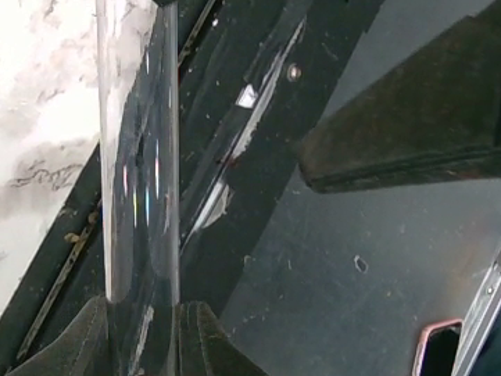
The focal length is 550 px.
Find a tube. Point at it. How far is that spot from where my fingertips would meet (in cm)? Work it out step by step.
Where the fingertips would meet: at (152, 313), depth ≈ 14.9 cm
Tube: at (136, 29), depth ≈ 12.1 cm
Forward = object depth − fingertip depth = 12.1 − 14.9 = -2.8 cm
Right of the fingertips ≈ -0.2 cm
Down from the fingertips ≈ -6.7 cm
Total distance = √(forward² + right² + down²) = √((-2.8)² + (-0.2)² + (-6.7)²) = 7.3 cm
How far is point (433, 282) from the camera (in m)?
0.576
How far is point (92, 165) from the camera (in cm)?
31.9
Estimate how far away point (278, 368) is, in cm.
45.9
